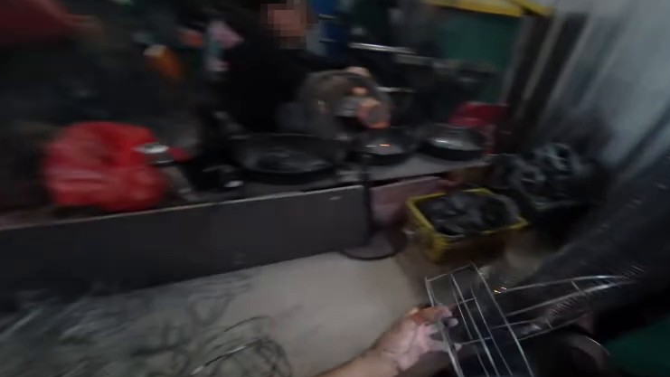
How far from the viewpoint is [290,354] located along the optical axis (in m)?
0.949

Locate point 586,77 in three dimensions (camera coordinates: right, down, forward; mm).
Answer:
(1237, -761, 1272)

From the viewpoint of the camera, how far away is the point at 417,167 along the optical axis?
4.154ft

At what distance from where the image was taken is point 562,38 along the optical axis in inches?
53.38

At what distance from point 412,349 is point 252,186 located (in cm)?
95.7

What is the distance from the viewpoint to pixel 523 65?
1554mm

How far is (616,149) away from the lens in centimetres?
112.8

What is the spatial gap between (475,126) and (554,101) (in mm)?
441

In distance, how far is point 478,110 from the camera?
1622 mm

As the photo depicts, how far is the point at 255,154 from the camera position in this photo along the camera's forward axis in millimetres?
1327

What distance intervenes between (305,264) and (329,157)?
606mm

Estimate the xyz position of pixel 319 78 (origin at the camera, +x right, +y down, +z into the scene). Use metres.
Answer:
(-0.026, -0.453, 1.075)

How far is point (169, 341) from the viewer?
1.043 m

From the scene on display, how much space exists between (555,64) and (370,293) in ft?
5.857

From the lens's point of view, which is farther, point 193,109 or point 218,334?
point 193,109

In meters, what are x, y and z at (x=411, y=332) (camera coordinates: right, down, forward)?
(0.086, 0.230, 0.308)

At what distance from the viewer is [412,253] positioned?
1.249 m

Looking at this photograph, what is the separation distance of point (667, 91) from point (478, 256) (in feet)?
3.931

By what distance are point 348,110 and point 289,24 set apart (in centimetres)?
91.4
